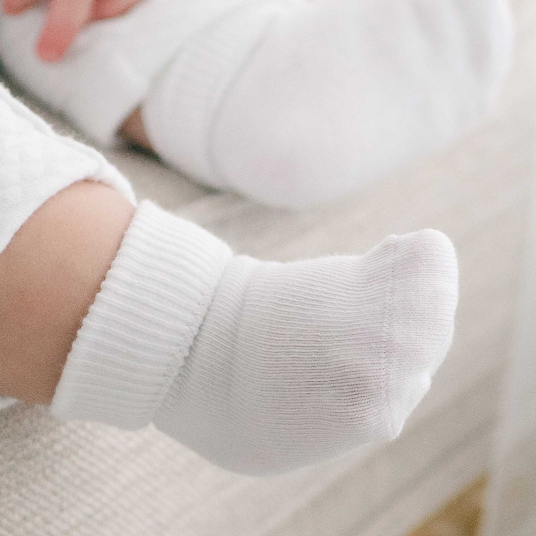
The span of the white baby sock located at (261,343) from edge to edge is 5.3 centimetres.
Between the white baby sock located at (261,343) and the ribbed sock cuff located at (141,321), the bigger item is the white baby sock.
